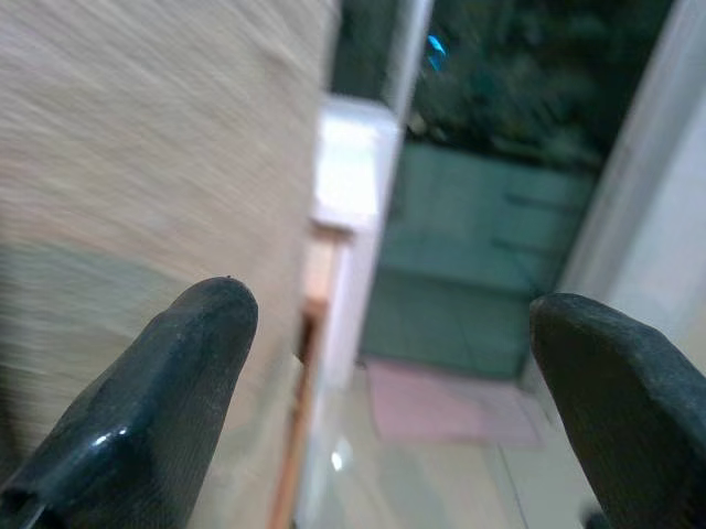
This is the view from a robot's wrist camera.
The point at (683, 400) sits 6 cm from the camera.
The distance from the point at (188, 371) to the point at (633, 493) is 7 cm.
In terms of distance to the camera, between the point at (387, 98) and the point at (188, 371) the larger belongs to the point at (387, 98).
